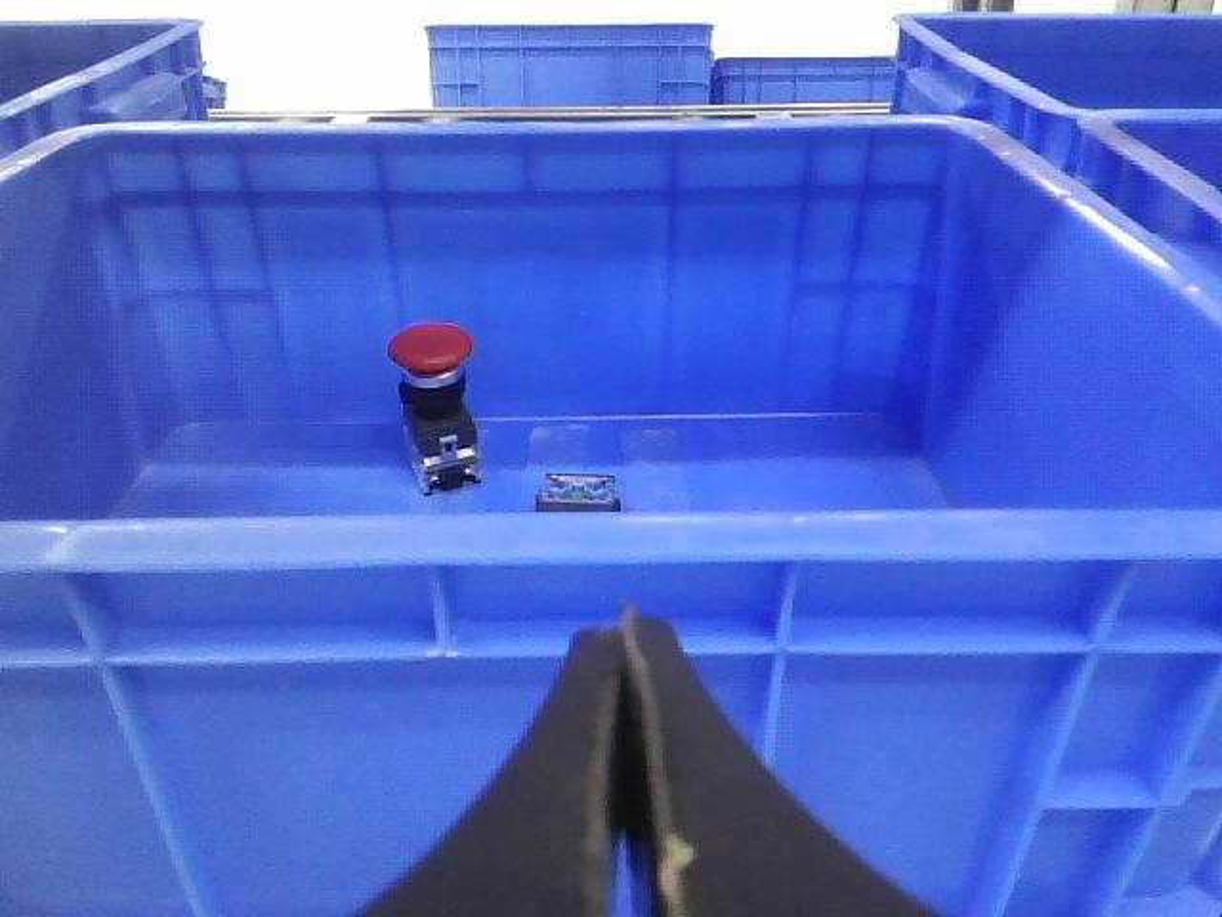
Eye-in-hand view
[INFO] the red-capped button physical width (mm): 37
